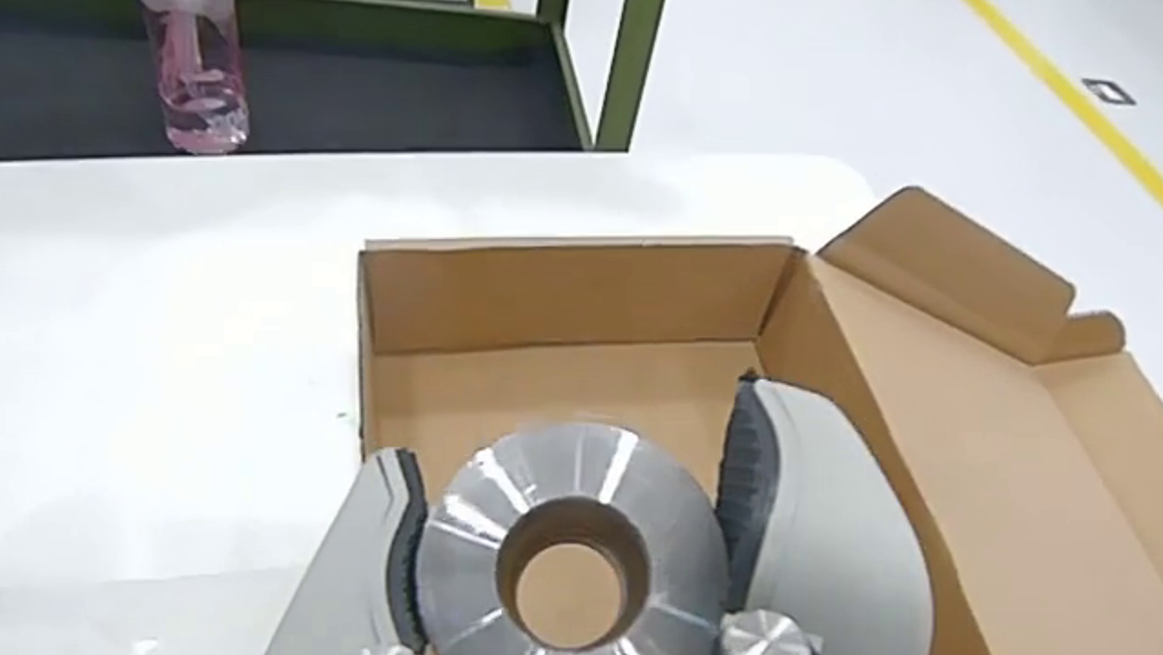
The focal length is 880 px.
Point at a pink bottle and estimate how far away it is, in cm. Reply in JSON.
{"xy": [188, 17], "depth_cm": 71.8}
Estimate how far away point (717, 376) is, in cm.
46.0
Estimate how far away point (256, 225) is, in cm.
48.6
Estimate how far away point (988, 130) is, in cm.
192.5
